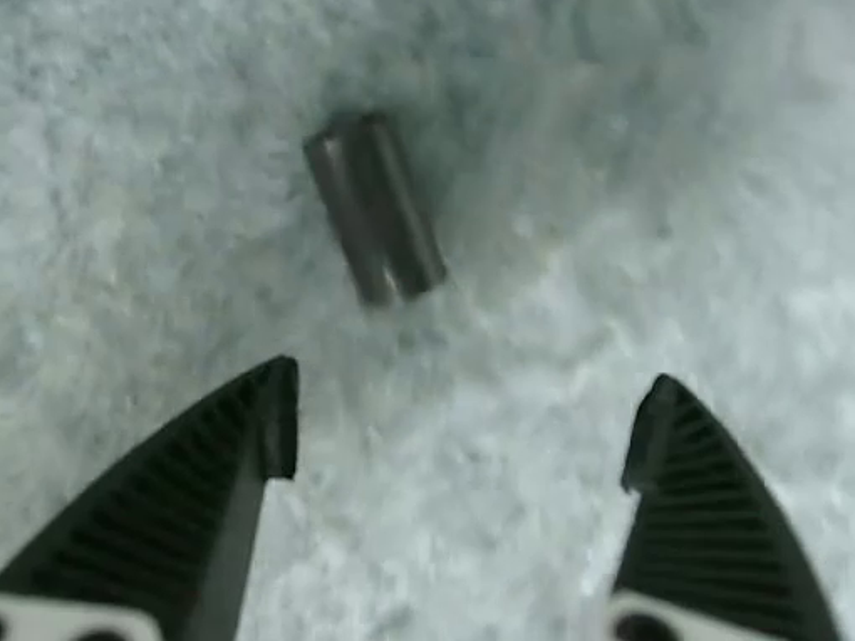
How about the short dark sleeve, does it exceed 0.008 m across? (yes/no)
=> yes
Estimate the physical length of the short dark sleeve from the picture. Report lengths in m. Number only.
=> 0.038
